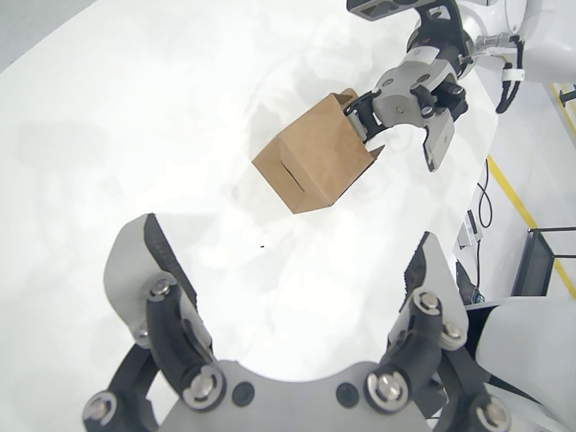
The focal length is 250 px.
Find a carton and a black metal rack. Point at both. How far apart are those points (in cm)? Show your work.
Carton: pixel (312, 165), depth ~ 23.4 cm
Black metal rack: pixel (563, 255), depth ~ 180.1 cm
Difference in the image plane ~ 212.0 cm
Depth difference = 180.1 - 23.4 = 156.7 cm
Distance = sqrt(difference in the image plane**2 + depth difference**2) = sqrt(212.0**2 + 156.7**2) = 263.6 cm
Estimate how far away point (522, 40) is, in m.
0.208
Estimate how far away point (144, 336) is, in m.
0.075
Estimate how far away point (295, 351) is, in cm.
29.1
